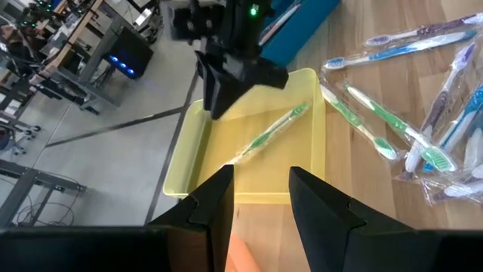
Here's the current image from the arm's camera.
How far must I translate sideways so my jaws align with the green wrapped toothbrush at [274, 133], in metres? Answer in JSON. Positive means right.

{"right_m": 0.042}

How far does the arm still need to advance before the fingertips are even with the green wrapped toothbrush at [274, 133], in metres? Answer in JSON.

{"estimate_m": 0.299}

